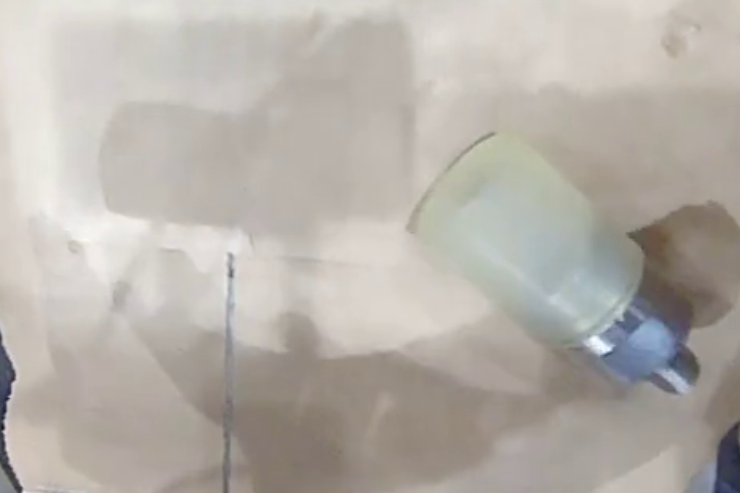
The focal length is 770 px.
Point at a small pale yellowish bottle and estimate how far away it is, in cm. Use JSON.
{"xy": [543, 252], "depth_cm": 14.3}
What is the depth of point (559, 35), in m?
0.138
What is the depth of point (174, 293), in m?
0.160
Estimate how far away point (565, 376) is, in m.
0.156
